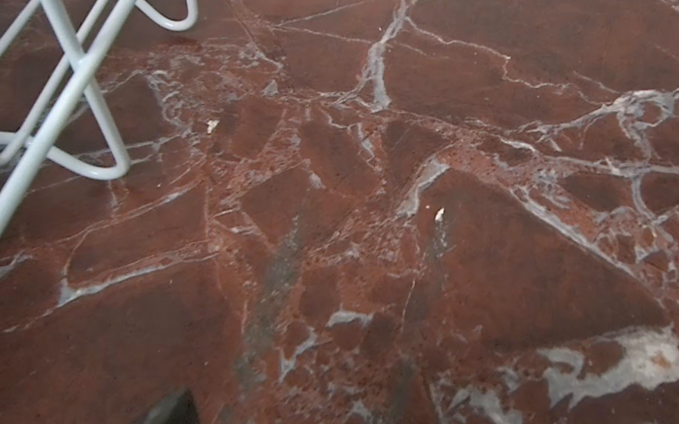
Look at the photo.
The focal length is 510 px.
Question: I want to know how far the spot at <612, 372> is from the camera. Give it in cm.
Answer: around 16.3 centimetres

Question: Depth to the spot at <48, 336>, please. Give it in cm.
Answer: around 19.0 centimetres

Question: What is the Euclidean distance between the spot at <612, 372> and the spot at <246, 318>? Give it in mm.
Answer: around 121 millimetres

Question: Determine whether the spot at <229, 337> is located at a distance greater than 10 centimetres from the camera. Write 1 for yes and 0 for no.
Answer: 1

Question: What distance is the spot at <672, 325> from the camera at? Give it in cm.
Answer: around 16.7 centimetres

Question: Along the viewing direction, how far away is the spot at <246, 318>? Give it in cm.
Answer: around 18.6 centimetres

